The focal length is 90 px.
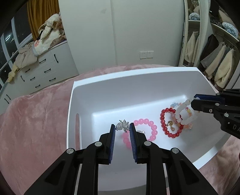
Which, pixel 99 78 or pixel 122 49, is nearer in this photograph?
pixel 99 78

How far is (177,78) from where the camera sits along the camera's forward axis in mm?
172

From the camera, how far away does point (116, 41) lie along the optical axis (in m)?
0.738

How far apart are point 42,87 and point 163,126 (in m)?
1.650

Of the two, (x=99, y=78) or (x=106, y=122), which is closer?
(x=99, y=78)

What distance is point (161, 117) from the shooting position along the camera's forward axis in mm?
204

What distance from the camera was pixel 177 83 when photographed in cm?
18.6

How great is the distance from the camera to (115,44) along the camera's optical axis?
0.751m

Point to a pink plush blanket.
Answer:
(37, 120)

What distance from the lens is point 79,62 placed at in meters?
0.721

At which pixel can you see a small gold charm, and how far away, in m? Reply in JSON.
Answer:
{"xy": [170, 123], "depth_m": 0.194}

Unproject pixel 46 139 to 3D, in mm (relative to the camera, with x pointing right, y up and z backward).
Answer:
(-202, -98, -177)

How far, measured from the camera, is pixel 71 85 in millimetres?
288

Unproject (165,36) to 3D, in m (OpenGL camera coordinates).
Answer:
(0.490, 0.745, -0.729)

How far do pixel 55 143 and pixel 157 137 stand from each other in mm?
247

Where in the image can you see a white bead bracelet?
(184, 114)

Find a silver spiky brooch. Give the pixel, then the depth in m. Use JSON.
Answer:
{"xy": [124, 125], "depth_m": 0.117}

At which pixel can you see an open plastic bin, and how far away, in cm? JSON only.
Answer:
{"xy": [105, 93], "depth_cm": 17.2}

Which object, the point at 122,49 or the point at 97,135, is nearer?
the point at 97,135

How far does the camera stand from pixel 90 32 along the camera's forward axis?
525 mm

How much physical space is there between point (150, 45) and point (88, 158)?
3.545 ft

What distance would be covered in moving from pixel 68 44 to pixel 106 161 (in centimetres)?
82.7
